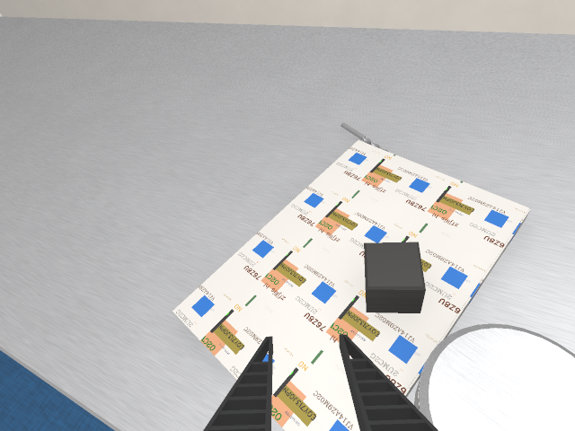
At what distance from the camera does the cube at <393, 277> appear? Roughly is fine. -> 20 cm
Which one's nearer, the surface at <441, 158> or the can at <498, 382>? -> the can at <498, 382>
Estimate the distance from the camera to the surface at <13, 397>. Roughly is fine. -> 106 cm
quick q: the surface at <421, 51> farther from cam than the book at <325, 284>? -> yes
At what distance from the camera does the surface at <237, 374> appear? Roughly is fine. -> 22 cm
Please tell me the depth of the surface at <535, 36> as seen from the camera. Roughly is fine. -> 41 cm
